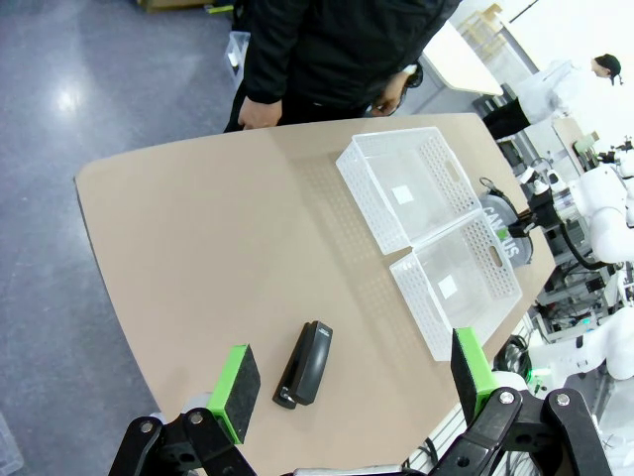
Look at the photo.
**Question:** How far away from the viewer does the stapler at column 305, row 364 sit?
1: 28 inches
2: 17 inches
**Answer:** 2

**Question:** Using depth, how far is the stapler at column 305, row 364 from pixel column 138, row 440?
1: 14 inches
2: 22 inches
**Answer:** 1

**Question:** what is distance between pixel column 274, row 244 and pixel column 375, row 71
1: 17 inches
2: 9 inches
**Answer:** 1

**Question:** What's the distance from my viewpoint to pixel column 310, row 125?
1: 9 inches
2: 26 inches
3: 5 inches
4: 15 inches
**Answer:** 2

